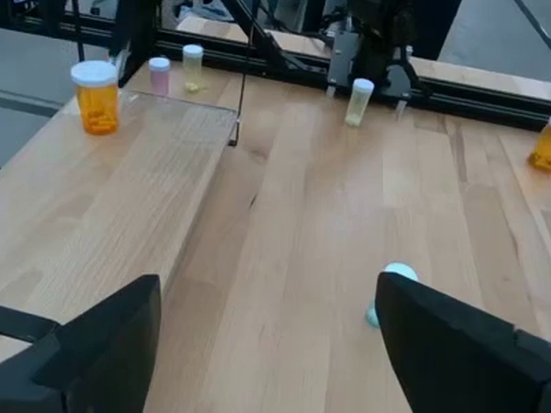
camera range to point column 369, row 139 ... 62.8cm
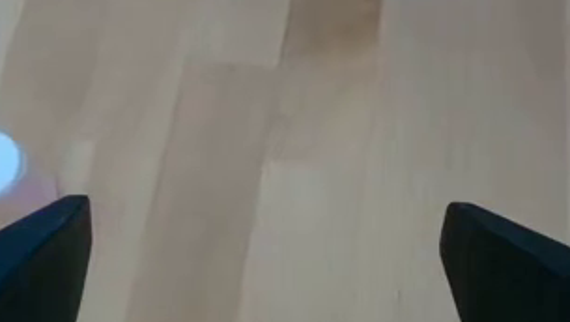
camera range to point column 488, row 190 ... 29.7cm
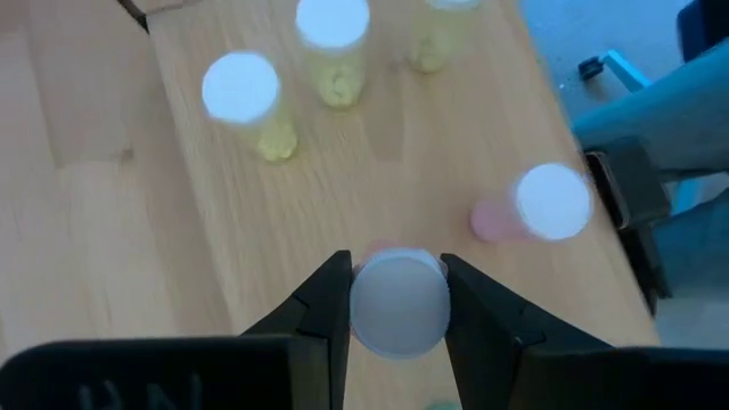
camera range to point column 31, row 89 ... 23.6cm
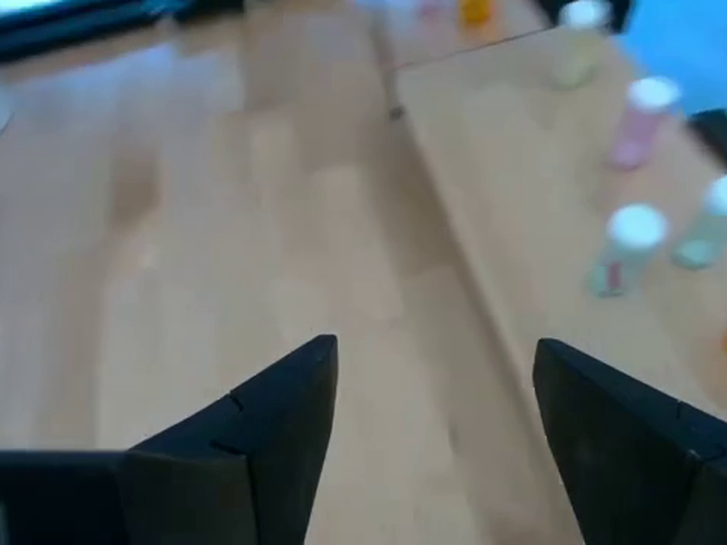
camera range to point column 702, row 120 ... 34.3cm
